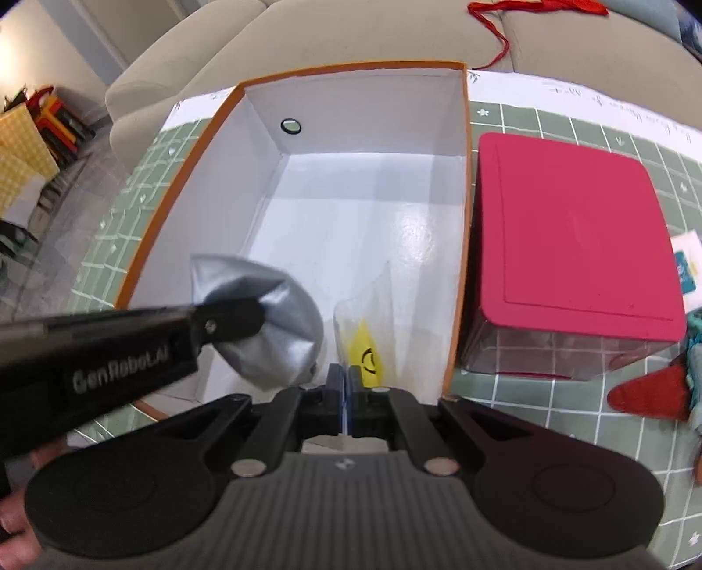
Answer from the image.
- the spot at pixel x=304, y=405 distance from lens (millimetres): 99
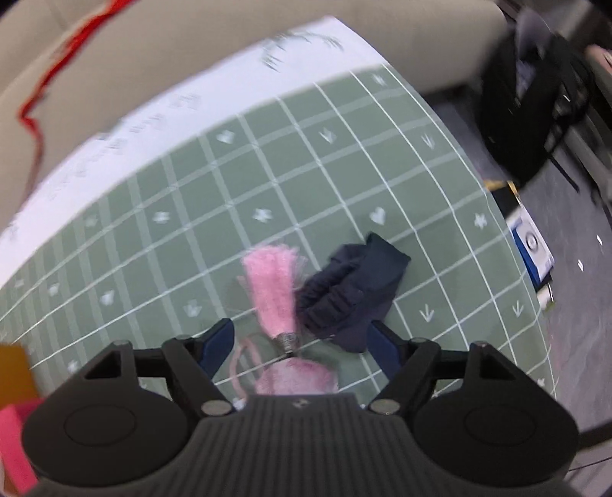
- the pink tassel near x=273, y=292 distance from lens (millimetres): 240
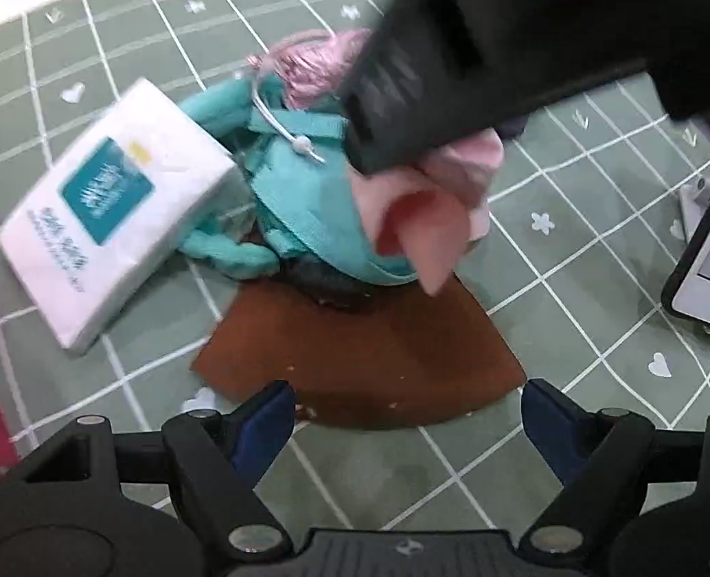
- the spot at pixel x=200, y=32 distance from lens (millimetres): 281
